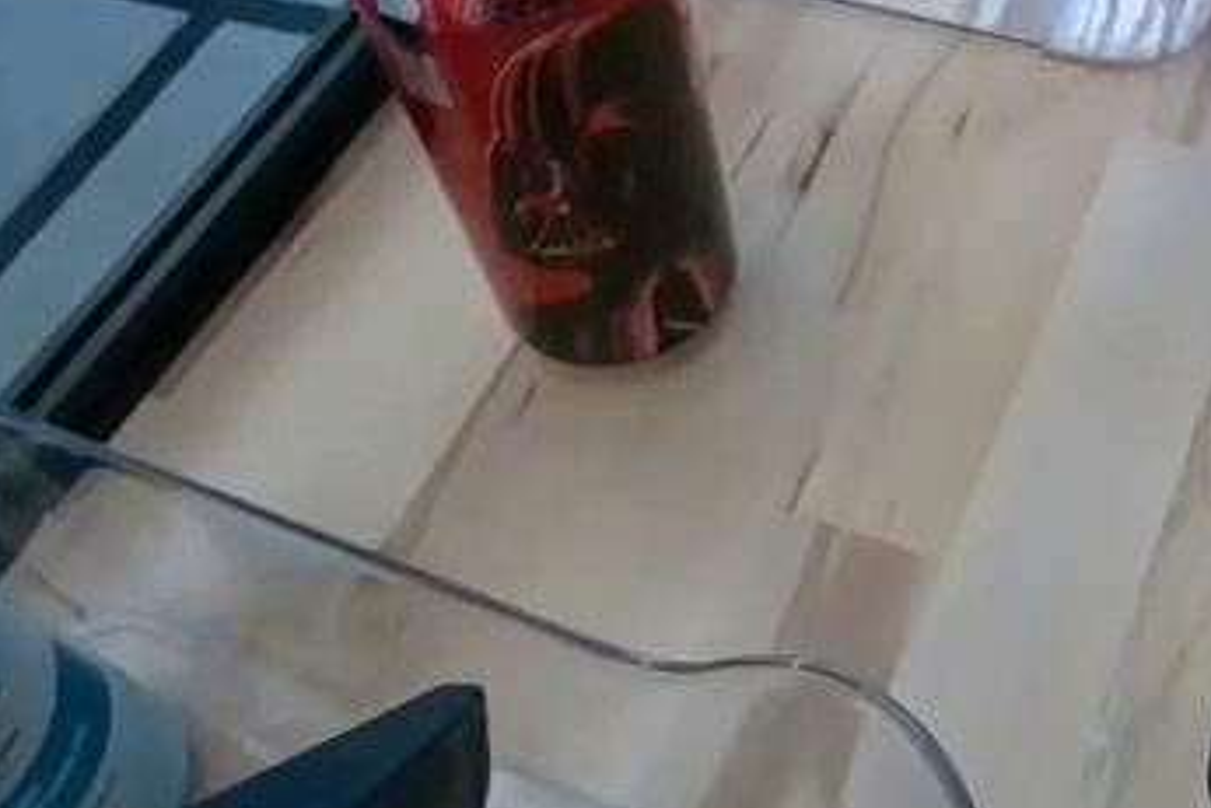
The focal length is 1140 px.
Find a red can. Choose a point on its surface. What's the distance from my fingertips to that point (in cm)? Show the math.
Where the fingertips would meet: at (858, 751), depth ≈ 11.0 cm
Red can: at (551, 124), depth ≈ 22.8 cm
Forward = object depth - fingertip depth = 22.8 - 11.0 = 11.8 cm
Right of the fingertips ≈ -5.1 cm
Down from the fingertips ≈ -10.6 cm
Straight-line distance = √(forward² + right² + down²) = √(11.8² + (-5.1)² + (-10.6)²) = 16.7 cm
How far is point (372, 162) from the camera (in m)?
0.35
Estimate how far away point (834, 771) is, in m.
0.24
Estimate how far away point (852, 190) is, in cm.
32.4
